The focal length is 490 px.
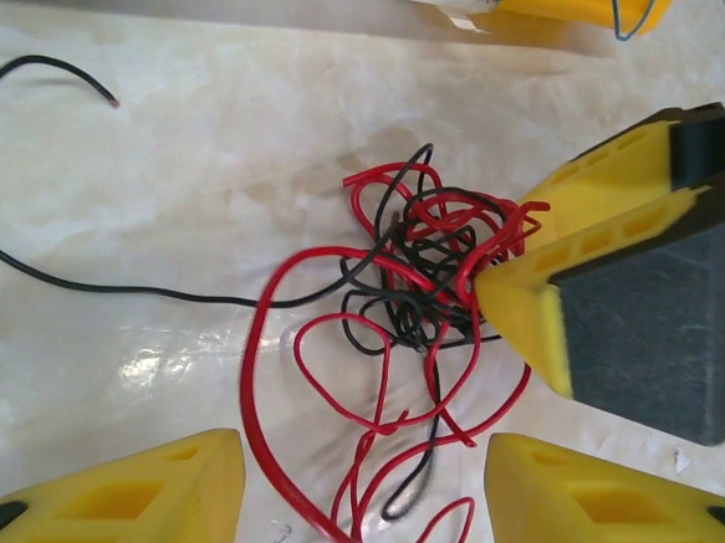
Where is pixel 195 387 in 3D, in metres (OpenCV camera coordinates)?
(-0.046, 0.032, 0.134)

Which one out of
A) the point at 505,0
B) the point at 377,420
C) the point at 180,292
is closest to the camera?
the point at 180,292

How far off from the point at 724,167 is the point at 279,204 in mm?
142

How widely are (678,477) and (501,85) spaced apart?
214 mm

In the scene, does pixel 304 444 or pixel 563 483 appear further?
pixel 304 444

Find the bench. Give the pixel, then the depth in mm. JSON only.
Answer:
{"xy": [158, 162], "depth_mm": 140}

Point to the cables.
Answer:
(427, 273)

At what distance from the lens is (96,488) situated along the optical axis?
70mm

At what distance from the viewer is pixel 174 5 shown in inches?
5.97

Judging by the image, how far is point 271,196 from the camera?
0.157 metres

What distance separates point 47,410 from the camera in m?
0.116

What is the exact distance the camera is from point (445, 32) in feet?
0.703

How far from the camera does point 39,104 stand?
127mm

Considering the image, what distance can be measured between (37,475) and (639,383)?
0.144m

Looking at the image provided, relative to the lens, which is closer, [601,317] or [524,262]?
[601,317]

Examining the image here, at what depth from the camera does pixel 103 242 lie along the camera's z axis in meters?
0.129

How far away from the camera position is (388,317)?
6.72 inches

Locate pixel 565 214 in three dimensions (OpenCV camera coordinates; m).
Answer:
(0.074, -0.021, 0.178)

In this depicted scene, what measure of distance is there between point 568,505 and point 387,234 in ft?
0.356
